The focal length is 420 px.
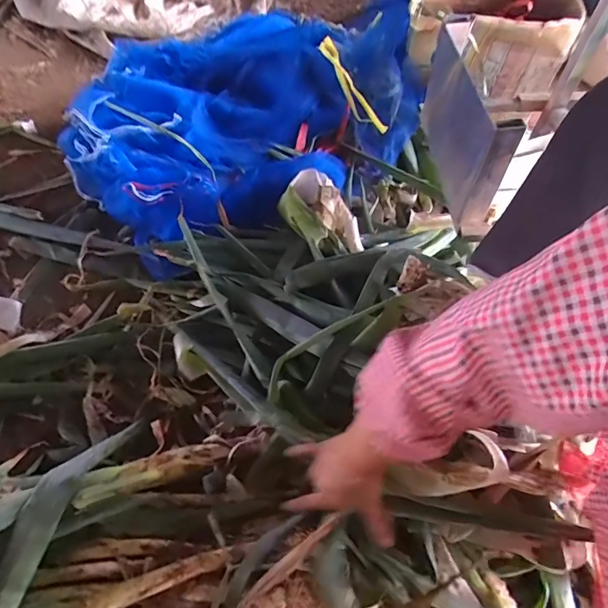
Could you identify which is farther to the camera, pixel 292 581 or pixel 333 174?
pixel 333 174

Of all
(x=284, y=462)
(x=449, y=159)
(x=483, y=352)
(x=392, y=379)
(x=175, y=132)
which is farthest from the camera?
(x=175, y=132)

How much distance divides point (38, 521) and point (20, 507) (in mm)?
29

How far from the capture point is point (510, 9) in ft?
3.122

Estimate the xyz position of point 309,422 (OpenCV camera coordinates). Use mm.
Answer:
(8, 164, 584)

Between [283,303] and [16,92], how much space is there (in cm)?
93.1

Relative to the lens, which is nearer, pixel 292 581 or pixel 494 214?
pixel 292 581

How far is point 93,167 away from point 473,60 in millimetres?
768

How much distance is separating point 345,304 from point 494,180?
11.30 inches

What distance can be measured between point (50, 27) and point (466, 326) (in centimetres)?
132.0

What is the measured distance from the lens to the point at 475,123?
22.41 inches

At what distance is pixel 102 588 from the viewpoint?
0.485 metres

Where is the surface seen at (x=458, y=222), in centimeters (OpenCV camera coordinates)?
(24.1, -12.7, 65.9)

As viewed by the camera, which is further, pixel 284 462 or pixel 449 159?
pixel 449 159

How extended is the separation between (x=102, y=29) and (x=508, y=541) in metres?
1.369

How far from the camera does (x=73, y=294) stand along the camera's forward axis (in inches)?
30.31

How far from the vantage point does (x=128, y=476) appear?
532 millimetres

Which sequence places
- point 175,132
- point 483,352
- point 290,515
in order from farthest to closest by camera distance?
point 175,132 → point 290,515 → point 483,352

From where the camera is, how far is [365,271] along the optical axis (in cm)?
71.5

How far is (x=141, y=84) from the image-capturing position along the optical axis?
2.904ft

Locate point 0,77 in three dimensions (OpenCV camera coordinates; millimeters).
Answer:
(-759, -565, 1056)

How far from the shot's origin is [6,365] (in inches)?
26.93

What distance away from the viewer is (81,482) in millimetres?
502
